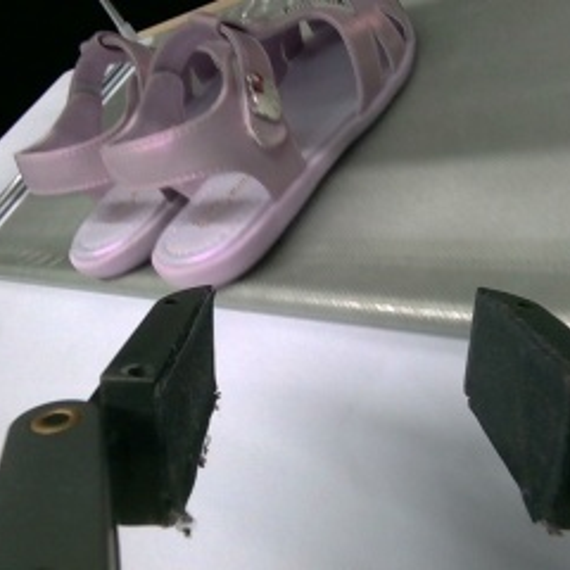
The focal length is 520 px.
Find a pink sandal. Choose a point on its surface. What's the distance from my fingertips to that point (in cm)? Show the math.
Where the fingertips would meet: at (332, 315), depth ≈ 11.2 cm
Pink sandal: at (314, 67), depth ≈ 25.5 cm
Forward = object depth − fingertip depth = 25.5 − 11.2 = 14.3 cm
Right of the fingertips ≈ 0.3 cm
Down from the fingertips ≈ -11.4 cm
Total distance = √(forward² + right² + down²) = √(14.3² + 0.3² + (-11.4)²) = 18.3 cm
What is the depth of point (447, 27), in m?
0.240
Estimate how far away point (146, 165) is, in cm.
16.5
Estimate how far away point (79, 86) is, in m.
0.241
